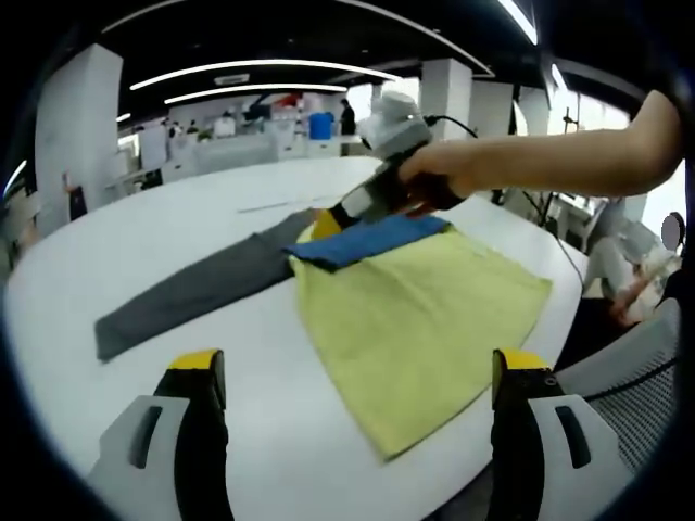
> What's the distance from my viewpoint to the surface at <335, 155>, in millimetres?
About 2436 millimetres
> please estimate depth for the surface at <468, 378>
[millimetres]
About 172 millimetres
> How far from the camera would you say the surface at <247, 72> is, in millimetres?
About 4025 millimetres
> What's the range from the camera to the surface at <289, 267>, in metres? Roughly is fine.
About 0.30 metres
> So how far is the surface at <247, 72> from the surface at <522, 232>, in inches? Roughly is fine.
About 263 inches
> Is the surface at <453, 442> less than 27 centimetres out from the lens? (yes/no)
Yes
